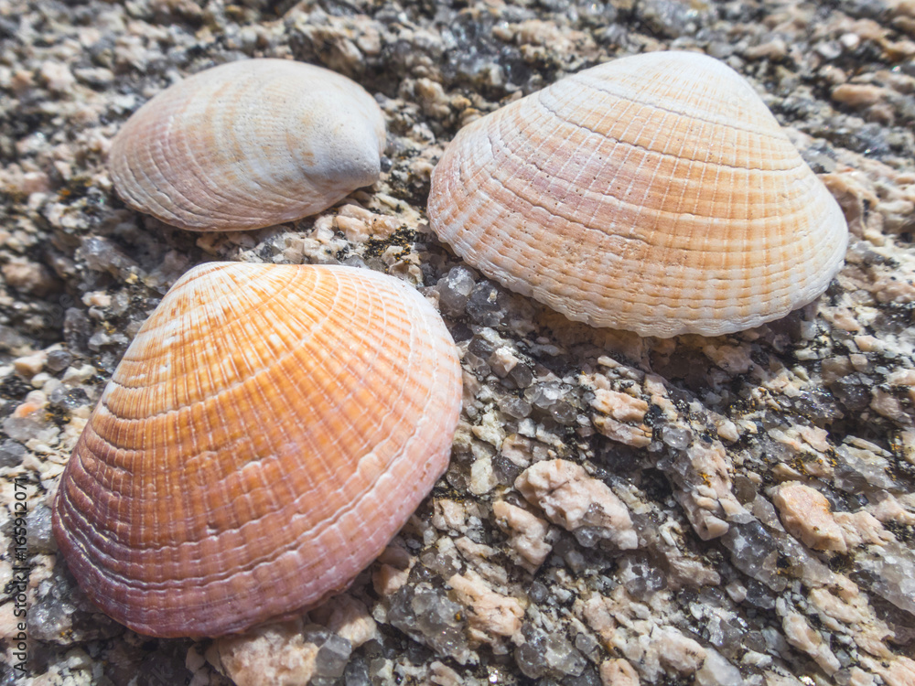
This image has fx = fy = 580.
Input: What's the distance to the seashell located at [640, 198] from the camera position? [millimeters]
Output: 59 millimeters
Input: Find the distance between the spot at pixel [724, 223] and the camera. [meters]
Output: 0.058 meters
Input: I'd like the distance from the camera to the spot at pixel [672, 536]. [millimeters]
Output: 54 millimeters
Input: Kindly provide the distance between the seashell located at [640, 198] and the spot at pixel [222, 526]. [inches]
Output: 2.0 inches
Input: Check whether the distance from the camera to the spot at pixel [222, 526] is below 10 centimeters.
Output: yes
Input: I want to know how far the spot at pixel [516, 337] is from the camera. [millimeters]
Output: 62 millimeters
